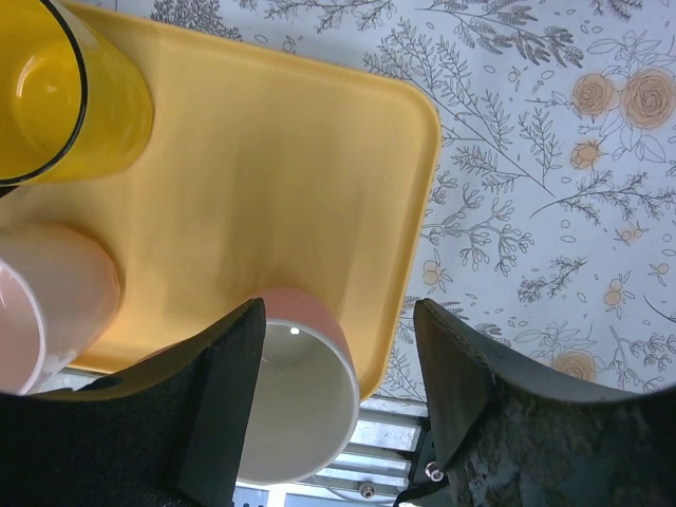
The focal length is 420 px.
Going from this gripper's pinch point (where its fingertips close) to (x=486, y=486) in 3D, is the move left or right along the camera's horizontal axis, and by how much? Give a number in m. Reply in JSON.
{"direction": "right", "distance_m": 0.028}

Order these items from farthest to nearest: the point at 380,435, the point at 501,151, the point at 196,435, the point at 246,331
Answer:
the point at 380,435 > the point at 501,151 > the point at 246,331 > the point at 196,435

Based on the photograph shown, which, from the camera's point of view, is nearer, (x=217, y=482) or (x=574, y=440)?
(x=574, y=440)

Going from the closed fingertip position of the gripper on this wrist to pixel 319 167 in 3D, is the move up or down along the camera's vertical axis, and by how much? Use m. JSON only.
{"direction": "up", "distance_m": 0.077}

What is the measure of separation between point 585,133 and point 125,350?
346mm

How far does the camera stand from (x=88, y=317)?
0.226 m

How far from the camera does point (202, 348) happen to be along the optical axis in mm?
98

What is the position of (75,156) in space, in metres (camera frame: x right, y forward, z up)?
(-0.120, 0.185, 0.046)

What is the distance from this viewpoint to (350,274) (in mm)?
281

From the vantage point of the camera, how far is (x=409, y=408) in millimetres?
306

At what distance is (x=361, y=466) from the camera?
311 millimetres

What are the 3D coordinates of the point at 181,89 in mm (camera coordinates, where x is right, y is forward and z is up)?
(-99, 253, 104)

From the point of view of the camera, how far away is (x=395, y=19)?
0.257 meters

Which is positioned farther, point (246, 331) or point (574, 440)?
point (246, 331)

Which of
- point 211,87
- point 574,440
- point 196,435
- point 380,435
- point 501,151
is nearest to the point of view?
point 574,440

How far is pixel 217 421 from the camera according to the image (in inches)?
3.71

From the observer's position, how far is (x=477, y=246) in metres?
0.287

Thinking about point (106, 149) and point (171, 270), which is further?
point (171, 270)

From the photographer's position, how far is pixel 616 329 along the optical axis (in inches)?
12.05

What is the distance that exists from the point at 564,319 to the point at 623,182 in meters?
0.105

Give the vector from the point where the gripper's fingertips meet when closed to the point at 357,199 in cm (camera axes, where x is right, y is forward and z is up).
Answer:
(1.1, 12.3, 5.7)

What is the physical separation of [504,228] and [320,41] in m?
0.173

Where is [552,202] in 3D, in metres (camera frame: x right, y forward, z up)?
(0.147, 0.285, 0.039)

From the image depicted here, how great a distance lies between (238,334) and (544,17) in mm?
280

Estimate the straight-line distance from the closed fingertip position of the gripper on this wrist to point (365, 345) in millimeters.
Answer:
149

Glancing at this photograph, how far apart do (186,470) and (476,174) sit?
0.254 metres

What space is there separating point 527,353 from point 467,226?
0.108m
